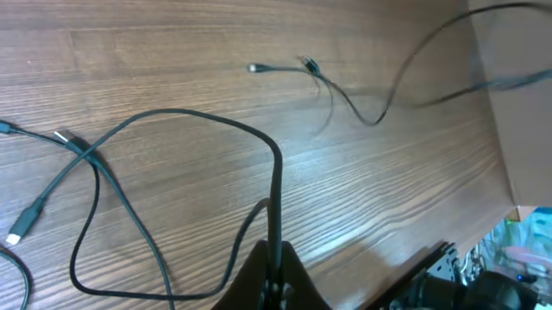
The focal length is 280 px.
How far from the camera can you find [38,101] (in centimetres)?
25.9

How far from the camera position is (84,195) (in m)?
0.270

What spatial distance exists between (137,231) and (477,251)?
110.98 inches

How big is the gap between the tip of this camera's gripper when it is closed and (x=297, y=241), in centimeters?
31.3

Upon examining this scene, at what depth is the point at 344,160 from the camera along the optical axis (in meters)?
0.460

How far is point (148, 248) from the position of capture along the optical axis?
0.294 m

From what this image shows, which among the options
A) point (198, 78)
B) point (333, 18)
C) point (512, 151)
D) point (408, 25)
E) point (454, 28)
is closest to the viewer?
point (198, 78)

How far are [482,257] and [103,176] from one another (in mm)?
2903

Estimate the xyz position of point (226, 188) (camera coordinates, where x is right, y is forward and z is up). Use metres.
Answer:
(-0.062, 0.347, -0.040)

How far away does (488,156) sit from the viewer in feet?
2.467

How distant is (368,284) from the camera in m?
0.459

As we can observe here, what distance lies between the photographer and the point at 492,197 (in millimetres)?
737

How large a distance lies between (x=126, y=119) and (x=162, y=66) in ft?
0.246

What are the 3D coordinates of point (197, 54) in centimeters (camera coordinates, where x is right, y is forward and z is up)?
(-9.8, 34.7, 12.6)

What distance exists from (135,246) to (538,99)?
965mm

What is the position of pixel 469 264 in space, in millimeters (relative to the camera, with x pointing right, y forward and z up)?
(1556, 2226, -879)

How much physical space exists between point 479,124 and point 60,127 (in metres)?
0.896

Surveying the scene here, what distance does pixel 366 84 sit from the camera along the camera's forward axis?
20.13 inches

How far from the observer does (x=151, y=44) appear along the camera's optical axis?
31.9cm

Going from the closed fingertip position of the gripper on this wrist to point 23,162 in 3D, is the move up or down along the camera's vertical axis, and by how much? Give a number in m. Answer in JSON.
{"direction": "up", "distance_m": 0.028}

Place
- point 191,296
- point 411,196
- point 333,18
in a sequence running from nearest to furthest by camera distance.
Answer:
point 191,296 → point 333,18 → point 411,196

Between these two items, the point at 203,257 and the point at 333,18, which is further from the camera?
the point at 333,18

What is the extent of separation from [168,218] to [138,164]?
6.7cm

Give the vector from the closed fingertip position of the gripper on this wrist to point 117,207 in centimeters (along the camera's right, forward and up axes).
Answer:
(-16.1, 18.8, -1.9)

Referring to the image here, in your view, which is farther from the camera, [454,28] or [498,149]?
[498,149]

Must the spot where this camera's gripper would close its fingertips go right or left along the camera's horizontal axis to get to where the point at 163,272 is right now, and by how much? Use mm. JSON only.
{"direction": "left", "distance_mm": 119}

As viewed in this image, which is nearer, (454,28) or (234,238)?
(234,238)
